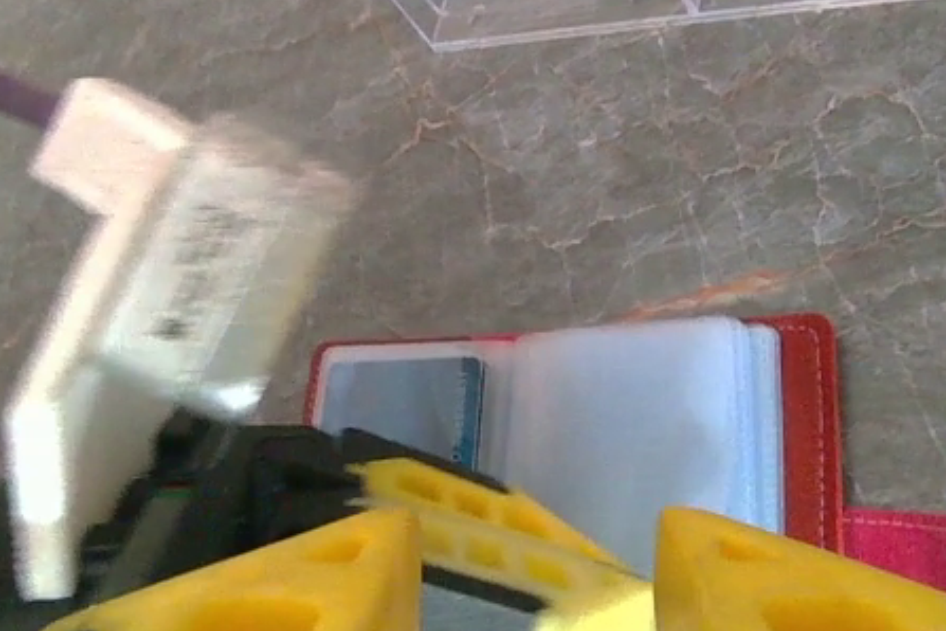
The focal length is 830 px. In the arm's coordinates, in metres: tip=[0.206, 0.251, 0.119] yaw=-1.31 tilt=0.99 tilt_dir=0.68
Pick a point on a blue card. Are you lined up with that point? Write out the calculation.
Blue card: pixel (407, 403)
Where the gripper would land, going straight down: (801, 572)
Gap right in the picture ≈ -0.102 m
Gap up in the picture ≈ 0.046 m
Picture right, in the arm's axes = (cos(yaw), sin(yaw)) = (cos(-1.31), sin(-1.31)) = (0.258, -0.966)
Picture up, in the arm's axes = (-sin(yaw), cos(yaw)) = (0.966, 0.258)
Move = gap right × picture right + gap up × picture up = -0.102 × (0.258, -0.966) + 0.046 × (0.966, 0.258) = (0.018, 0.110) m
Target = tip + move = (0.206, 0.251) + (0.018, 0.110) = (0.224, 0.361) m
Distance to move = √(0.018² + 0.110²) = 0.111 m
Lined up (within 0.02 m)? 0.111 ≥ 0.02, so no
